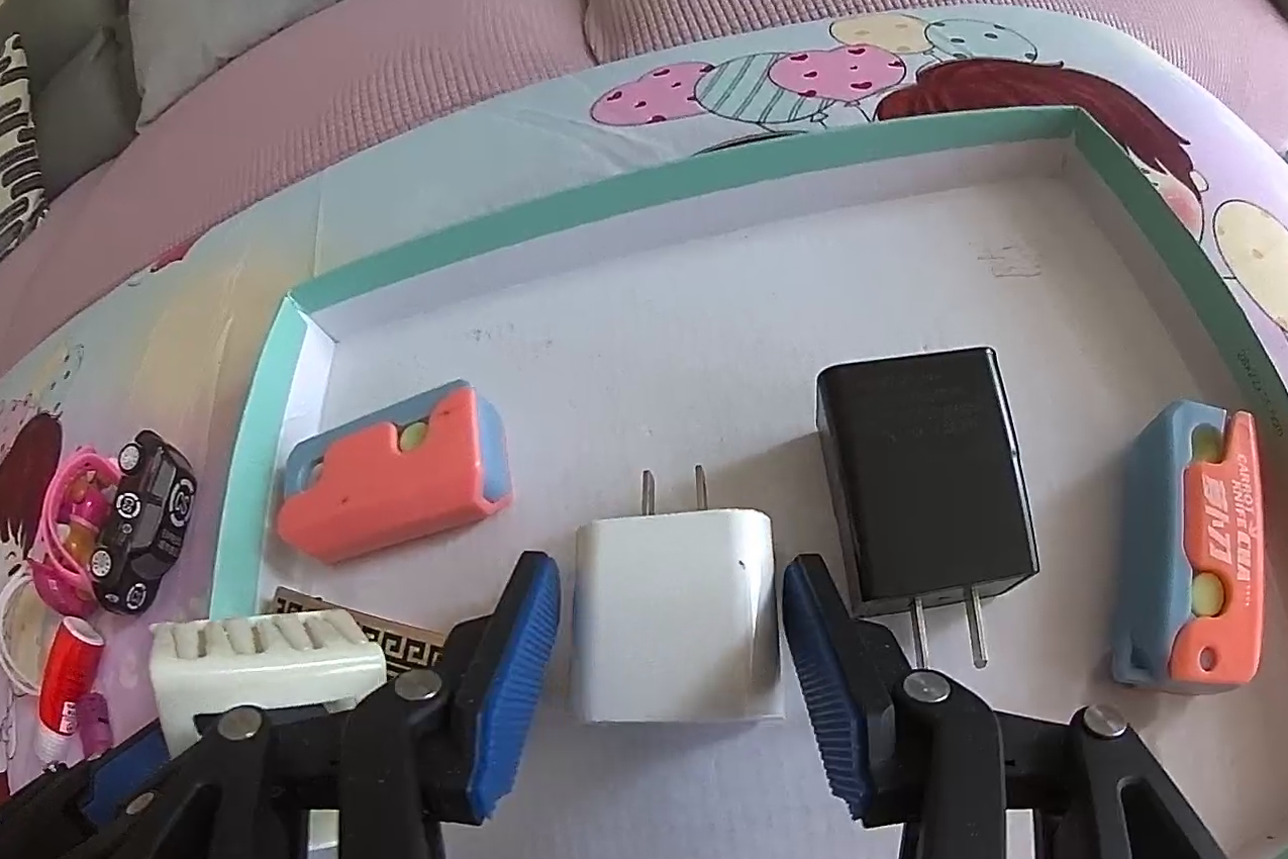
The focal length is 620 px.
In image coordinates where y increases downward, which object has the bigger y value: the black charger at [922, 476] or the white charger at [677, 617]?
the white charger
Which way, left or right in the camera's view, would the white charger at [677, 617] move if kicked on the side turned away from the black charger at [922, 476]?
right
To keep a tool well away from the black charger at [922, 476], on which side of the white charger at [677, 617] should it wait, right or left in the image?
left
